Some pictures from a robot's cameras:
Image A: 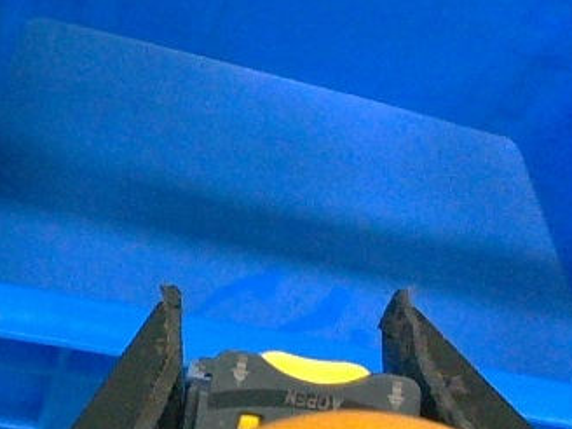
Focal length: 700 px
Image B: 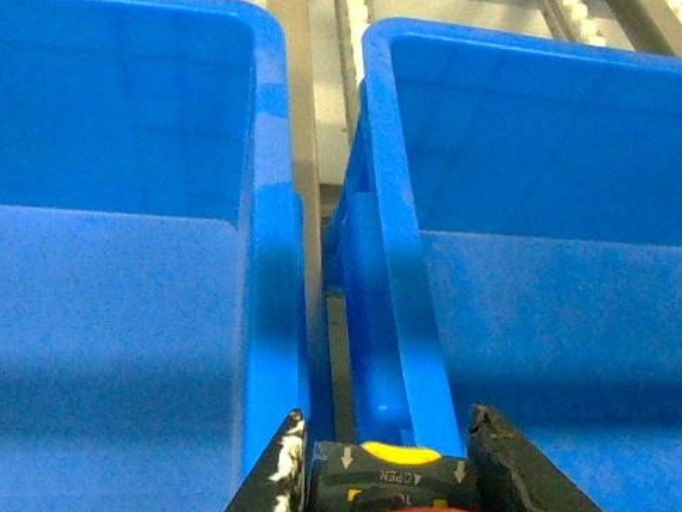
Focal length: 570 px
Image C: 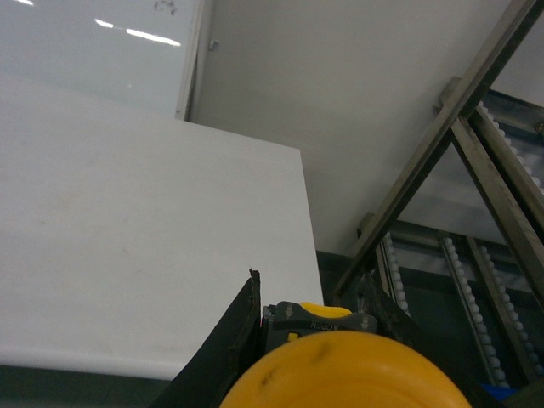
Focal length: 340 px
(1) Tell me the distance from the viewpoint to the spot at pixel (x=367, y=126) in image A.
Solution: ~518 millimetres
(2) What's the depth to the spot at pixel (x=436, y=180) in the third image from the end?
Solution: ~516 millimetres
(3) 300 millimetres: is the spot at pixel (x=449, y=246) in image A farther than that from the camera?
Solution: Yes
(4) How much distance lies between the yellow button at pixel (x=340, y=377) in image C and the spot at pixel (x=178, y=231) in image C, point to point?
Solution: ~418 millimetres
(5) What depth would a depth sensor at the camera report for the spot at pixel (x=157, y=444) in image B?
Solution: ~308 millimetres
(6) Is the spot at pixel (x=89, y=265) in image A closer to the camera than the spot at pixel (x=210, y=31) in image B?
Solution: No
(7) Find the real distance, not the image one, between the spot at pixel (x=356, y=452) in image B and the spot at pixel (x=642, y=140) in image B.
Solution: ~358 millimetres
